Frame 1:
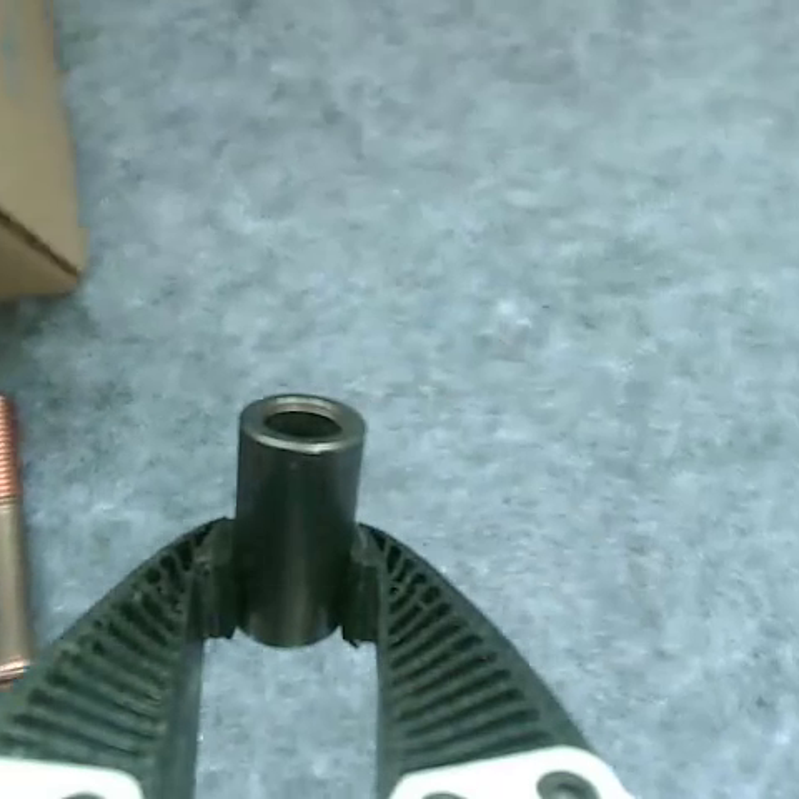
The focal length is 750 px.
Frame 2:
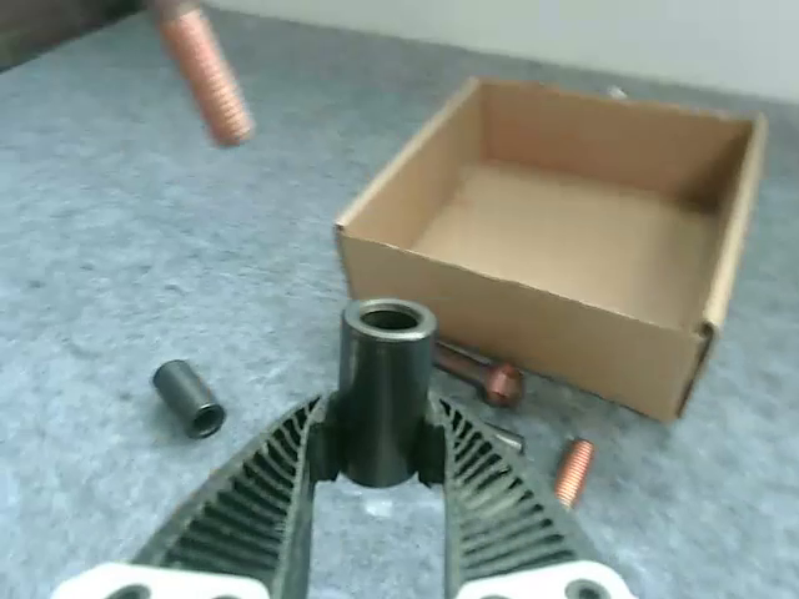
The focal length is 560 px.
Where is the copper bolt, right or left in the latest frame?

Right.

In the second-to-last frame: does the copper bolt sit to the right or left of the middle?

Left.

